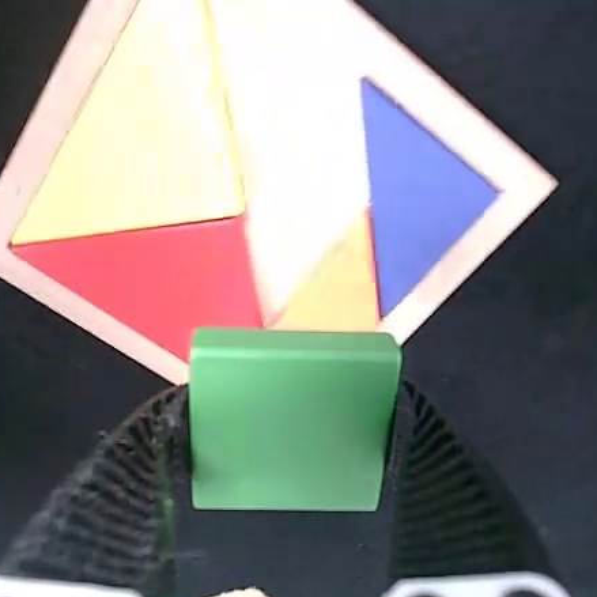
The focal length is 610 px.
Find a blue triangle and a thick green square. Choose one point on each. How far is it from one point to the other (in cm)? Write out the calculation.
Blue triangle: pixel (412, 189), depth ≈ 16.9 cm
Thick green square: pixel (290, 420), depth ≈ 11.9 cm
Difference across the image ≈ 6.4 cm
Depth difference = 16.9 − 11.9 = 5.0 cm
Straight-line distance = √(difference across the image² + depth difference²) = √(6.4² + 5.0²) = 8.1 cm
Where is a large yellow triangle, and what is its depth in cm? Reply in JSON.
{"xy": [140, 135], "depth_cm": 16.5}
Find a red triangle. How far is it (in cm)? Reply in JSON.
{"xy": [140, 272], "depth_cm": 18.4}
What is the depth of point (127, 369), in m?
0.208
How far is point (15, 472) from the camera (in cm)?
23.0
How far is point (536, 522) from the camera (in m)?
0.234
